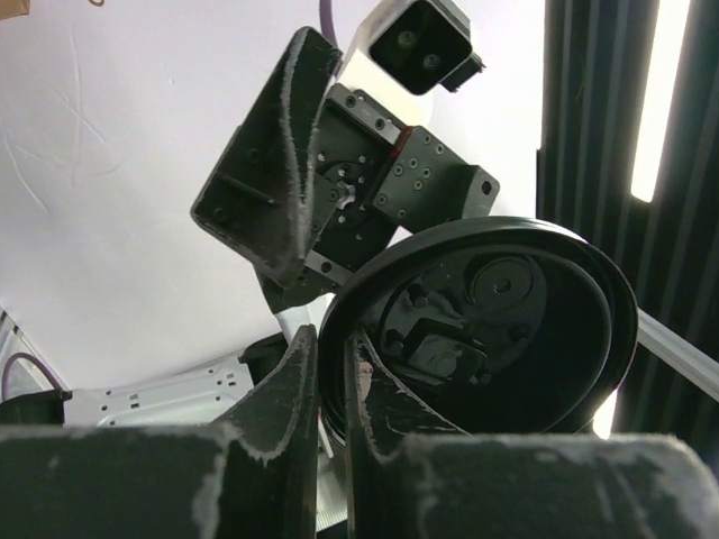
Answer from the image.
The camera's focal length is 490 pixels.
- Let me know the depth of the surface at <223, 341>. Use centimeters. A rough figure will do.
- 88 centimeters
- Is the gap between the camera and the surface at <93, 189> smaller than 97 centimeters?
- Yes
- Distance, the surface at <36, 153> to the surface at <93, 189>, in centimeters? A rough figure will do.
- 8 centimeters
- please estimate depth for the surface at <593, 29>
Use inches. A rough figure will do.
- 84 inches
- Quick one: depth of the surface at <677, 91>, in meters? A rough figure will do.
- 1.86 meters
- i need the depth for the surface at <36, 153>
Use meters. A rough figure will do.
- 0.62 meters
